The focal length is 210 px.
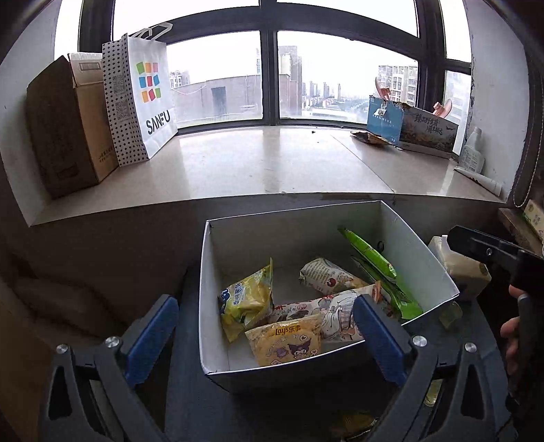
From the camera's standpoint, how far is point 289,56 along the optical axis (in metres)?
0.629

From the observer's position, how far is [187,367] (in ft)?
0.724

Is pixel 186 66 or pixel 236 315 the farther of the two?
pixel 186 66

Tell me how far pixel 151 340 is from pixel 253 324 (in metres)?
0.176

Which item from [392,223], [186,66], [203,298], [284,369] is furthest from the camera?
[186,66]

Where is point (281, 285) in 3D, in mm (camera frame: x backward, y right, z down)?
(-327, 16, 103)

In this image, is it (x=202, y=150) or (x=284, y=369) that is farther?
(x=202, y=150)

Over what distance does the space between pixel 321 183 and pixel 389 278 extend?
19.1 cm

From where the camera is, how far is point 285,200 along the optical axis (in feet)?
1.074

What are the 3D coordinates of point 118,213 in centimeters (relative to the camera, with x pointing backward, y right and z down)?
(-31.1, -27.8, -1.9)

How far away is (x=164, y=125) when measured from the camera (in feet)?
2.033

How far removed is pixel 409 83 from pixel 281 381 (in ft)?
3.749

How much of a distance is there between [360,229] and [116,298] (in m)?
0.640

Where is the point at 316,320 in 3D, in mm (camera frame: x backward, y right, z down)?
(-217, 50, 111)

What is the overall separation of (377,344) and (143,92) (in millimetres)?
717

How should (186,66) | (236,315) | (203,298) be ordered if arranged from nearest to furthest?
(203,298)
(236,315)
(186,66)

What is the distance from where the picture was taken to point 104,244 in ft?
1.131

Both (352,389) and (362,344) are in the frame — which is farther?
(352,389)

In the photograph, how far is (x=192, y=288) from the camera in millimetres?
336

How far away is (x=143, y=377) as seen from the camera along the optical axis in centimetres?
5.7

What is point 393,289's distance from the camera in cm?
23.8

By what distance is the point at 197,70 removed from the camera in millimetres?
632

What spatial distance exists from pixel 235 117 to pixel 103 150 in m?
0.521
